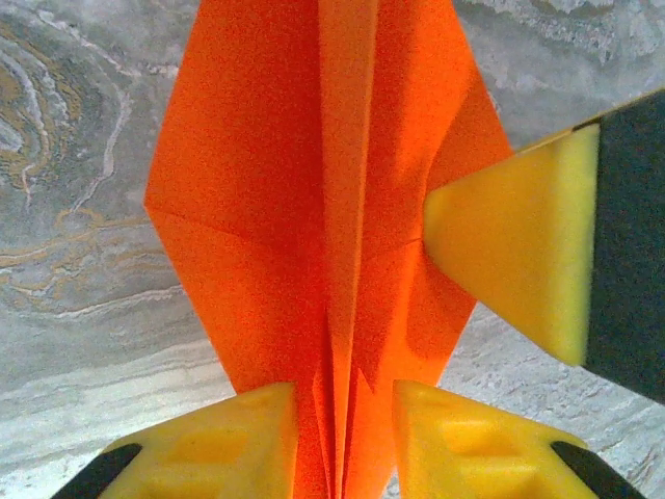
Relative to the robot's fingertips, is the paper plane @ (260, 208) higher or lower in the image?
higher

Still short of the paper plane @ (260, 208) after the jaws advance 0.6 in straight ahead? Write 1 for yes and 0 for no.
1

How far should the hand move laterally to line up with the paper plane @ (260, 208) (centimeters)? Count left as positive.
2.1

